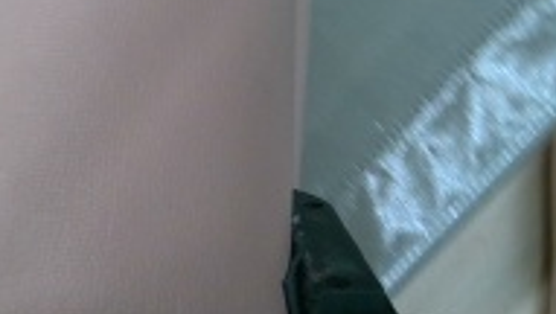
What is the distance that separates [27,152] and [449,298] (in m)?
0.320

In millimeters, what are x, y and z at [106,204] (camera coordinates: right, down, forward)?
(-21, 6, 74)

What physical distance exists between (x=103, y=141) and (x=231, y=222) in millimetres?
20

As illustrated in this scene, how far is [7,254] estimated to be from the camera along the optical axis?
68 mm

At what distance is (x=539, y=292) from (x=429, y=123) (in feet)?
0.738

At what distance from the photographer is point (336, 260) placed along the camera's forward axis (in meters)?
0.088

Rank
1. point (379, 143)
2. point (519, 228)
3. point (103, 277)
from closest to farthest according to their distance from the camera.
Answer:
point (103, 277) → point (379, 143) → point (519, 228)

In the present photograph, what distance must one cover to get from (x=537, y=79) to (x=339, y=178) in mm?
56

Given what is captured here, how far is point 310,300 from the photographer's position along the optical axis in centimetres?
8.0

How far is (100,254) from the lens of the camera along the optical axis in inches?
2.82

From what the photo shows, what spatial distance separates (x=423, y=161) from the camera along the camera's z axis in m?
0.174

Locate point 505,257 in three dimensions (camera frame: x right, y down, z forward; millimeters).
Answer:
(121, 55, 359)

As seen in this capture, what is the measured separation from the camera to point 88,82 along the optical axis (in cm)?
7.6

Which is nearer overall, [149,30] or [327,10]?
[149,30]

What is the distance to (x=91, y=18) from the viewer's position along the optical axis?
0.256 feet

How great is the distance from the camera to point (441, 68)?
17.5 cm

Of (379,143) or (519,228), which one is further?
(519,228)

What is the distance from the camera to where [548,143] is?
363 mm

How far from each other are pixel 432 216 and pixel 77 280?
0.397 feet

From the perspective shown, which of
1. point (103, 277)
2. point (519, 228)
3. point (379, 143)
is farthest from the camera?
point (519, 228)

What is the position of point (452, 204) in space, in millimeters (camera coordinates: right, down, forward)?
(45, 13, 174)
